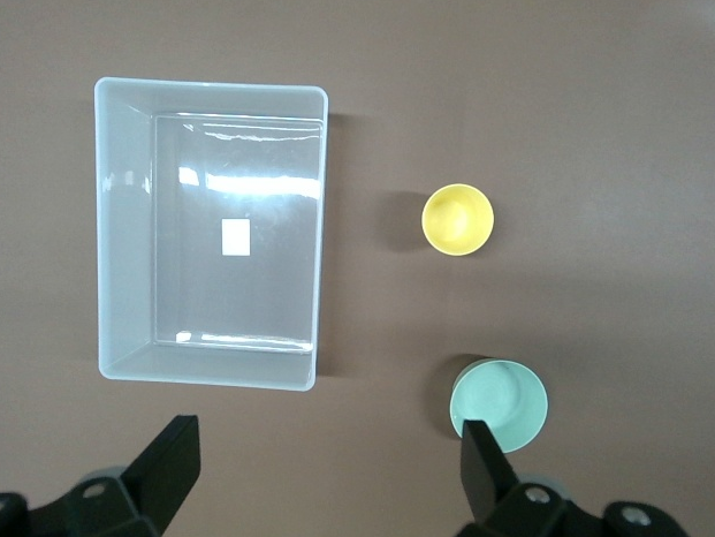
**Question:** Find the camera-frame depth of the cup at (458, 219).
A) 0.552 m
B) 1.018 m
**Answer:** A)

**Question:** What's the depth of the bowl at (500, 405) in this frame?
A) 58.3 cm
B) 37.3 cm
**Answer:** A)

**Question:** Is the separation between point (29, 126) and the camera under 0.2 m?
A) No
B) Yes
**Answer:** A)

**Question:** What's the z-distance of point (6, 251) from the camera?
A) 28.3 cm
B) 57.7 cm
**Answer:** B)

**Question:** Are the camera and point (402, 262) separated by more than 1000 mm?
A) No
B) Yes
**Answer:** A)

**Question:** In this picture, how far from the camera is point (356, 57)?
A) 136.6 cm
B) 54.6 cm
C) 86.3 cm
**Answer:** B)

